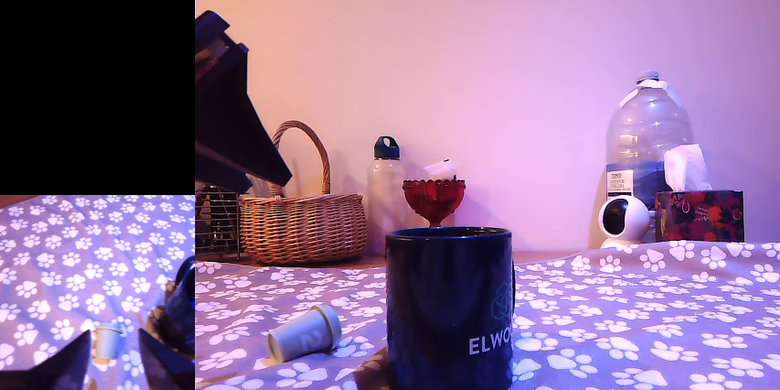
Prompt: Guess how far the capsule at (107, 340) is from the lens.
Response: ~9.1 in

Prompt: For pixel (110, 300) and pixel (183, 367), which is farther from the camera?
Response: pixel (110, 300)

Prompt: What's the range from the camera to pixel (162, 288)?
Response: ~11.5 in

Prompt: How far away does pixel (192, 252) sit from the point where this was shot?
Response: ~13.4 in

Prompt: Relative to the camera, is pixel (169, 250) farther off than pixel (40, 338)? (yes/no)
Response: yes

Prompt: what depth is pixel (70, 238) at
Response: ~14.1 in

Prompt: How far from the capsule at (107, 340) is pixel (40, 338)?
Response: ~3.8 in

